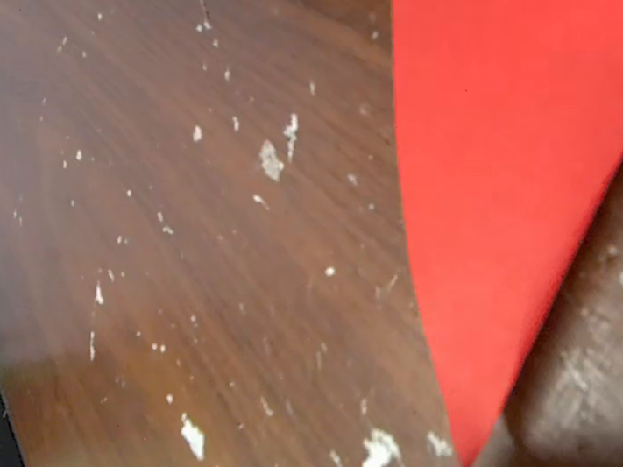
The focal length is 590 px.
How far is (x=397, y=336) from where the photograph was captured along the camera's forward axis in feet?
0.381

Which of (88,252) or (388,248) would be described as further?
(88,252)

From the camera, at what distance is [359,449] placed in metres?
0.127

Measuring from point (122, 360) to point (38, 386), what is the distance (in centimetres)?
11.1

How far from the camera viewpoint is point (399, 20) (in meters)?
0.103

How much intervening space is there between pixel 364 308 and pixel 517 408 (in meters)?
0.039

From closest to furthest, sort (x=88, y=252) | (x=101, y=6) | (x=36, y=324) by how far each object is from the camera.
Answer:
(x=101, y=6)
(x=88, y=252)
(x=36, y=324)

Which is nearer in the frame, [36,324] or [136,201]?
[136,201]

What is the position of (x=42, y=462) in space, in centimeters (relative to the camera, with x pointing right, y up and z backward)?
(-12.1, -9.9, -31.9)

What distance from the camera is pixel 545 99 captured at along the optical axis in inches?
3.21

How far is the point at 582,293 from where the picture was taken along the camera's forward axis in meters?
0.082

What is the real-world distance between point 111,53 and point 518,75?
7.15 inches

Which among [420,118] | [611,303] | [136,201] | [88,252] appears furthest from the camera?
[88,252]

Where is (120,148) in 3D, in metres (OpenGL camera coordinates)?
(-0.065, 0.029, -0.228)

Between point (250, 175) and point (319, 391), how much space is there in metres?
0.054

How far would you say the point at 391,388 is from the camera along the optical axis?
118mm

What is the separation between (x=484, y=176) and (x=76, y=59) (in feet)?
0.708

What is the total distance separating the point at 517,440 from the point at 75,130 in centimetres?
22.6

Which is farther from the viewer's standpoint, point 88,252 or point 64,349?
point 64,349

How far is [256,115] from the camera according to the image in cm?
15.4

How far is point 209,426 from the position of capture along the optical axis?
0.595 ft

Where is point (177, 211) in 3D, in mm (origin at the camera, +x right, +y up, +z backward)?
(-38, 7, -193)

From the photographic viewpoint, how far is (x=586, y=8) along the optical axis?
0.247 feet
